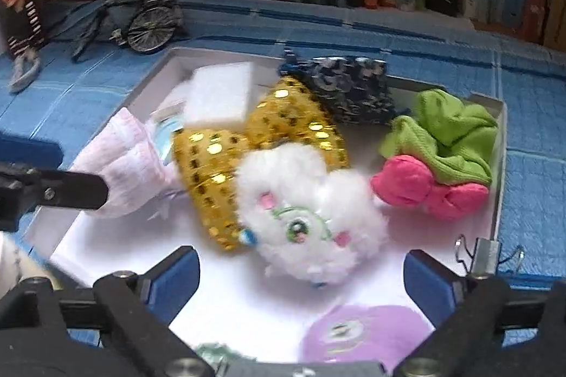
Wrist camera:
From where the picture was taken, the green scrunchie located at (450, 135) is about 237 mm away.
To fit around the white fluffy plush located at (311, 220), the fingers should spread 78 mm.
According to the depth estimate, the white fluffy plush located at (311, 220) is 220 mm from the camera.
